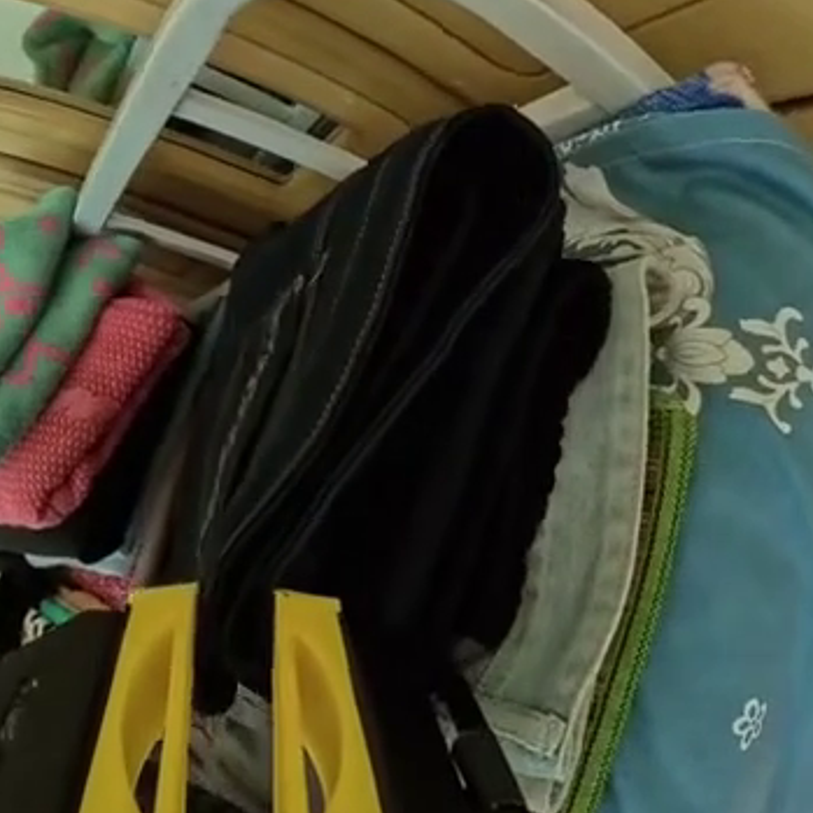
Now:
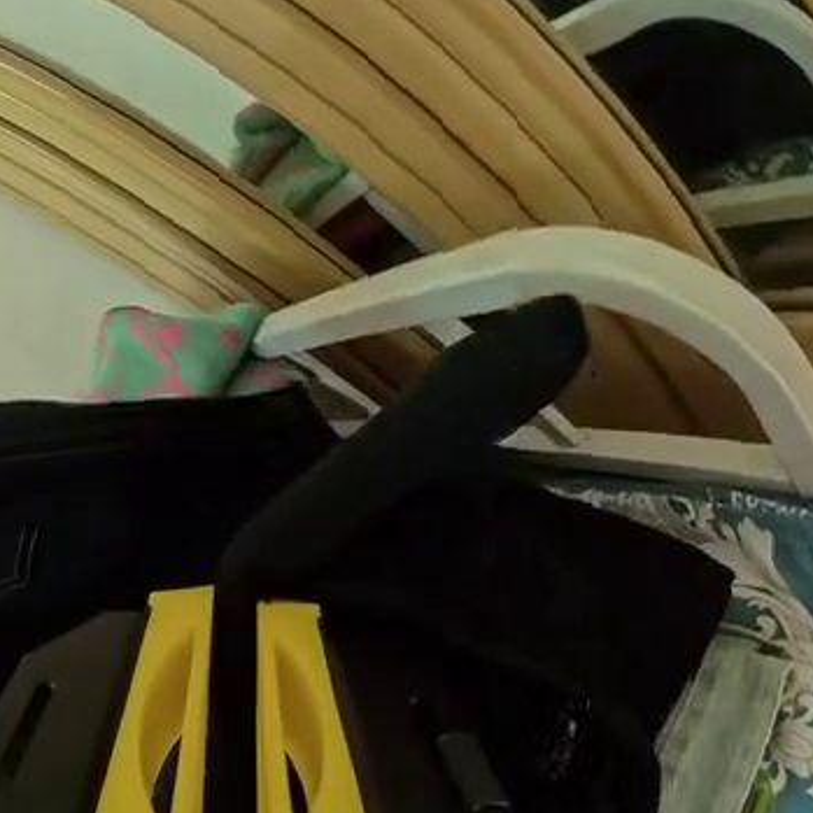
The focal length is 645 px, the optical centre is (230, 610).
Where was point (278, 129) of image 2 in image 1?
[68, 31]
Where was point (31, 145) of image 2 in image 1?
out of view
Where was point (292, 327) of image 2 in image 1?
[97, 187]
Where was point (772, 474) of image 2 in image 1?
[575, 108]
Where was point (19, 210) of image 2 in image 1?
out of view
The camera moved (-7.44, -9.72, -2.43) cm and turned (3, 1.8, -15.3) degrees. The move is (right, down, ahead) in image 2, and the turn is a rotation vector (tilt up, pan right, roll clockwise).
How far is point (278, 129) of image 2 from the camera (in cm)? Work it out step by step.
Same point in image 1: (68, 31)
Lens distortion: too large to triangulate
Depth by eye ≈ 52.8 cm
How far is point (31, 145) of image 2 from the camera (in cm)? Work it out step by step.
Same point in image 1: out of view, so can't triangulate
Depth by eye ≈ 48.8 cm
